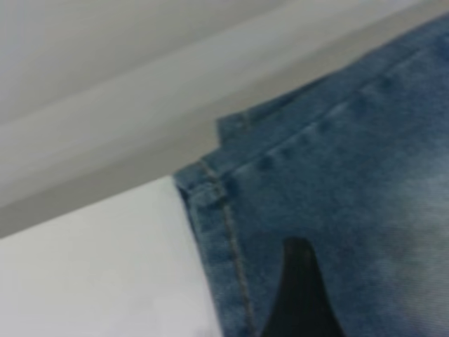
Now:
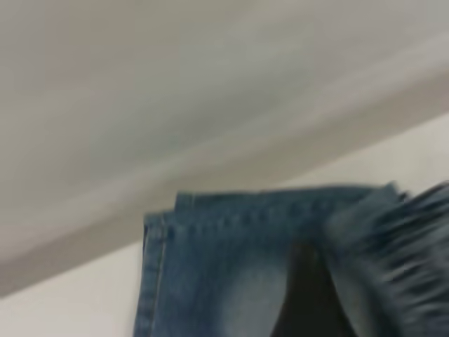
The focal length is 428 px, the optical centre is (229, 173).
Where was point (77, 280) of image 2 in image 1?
[111, 220]
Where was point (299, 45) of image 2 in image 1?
out of view
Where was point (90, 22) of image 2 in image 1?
out of view
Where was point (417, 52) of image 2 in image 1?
out of view
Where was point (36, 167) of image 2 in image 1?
out of view
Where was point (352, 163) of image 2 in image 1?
out of view
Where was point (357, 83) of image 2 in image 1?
out of view
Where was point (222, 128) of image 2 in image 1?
out of view
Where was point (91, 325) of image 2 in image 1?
[131, 294]
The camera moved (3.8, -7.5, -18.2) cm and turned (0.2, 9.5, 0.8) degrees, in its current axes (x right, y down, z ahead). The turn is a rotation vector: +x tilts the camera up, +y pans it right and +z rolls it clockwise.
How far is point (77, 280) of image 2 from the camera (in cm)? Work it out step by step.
Match in image 1: (111, 220)
Lens distortion: small
With the camera's turn undone = (111, 220) rotated by (-0.2, -9.5, -0.8) degrees = (31, 227)
Disparity in y = 227 - 280 = -53 px
Pixels from centre = 227 - 173 = 54 px
Depth = (focal length * move down - pixels from centre * move ahead) / disparity = (428 * (-7.5) - 54 * (-18.2)) / (-53) = (-3210 - (-982.8)) / (-53) = -2227.2 / (-53) = 42.0 cm
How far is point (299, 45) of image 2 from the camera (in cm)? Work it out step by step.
Match in image 1: out of view, so can't triangulate
Depth ≈ 35.2 cm
